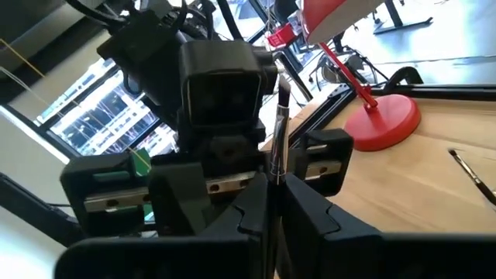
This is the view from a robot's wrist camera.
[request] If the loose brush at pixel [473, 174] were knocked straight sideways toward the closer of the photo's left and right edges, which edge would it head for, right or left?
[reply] Right
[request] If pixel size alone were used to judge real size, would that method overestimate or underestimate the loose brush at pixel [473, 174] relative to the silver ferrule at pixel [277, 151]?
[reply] Underestimate
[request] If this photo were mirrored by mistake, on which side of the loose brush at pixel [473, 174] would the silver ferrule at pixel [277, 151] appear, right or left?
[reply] Right
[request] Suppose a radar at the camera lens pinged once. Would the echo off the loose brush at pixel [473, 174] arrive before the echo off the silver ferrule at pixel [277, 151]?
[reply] No
